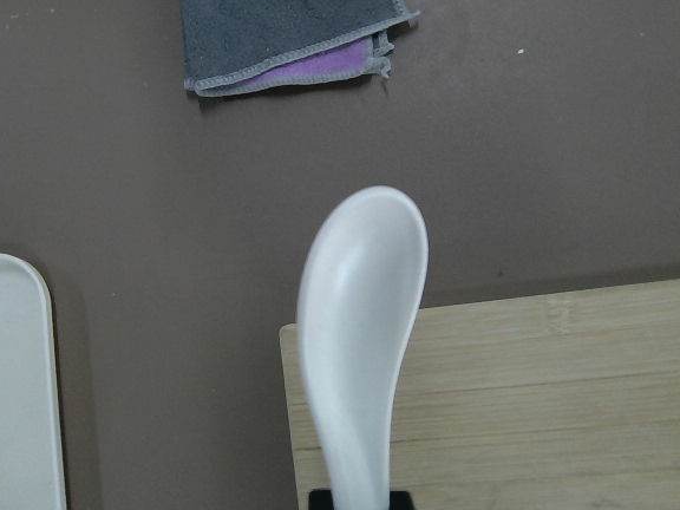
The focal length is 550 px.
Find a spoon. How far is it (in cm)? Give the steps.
Position in the image: (363, 279)
Edge pixels: (299, 338), (402, 354)
Apparent size = sqrt((402 - 299)^2 + (354 - 338)^2) = 104 px
Actual size: about 3.2 cm
Distance from the camera = focal length * actual size / apparent size = 550 * 3.2 / 104 = 16.9 cm
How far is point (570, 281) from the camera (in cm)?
28.5
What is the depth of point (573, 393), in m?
0.266
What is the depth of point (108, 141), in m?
0.338
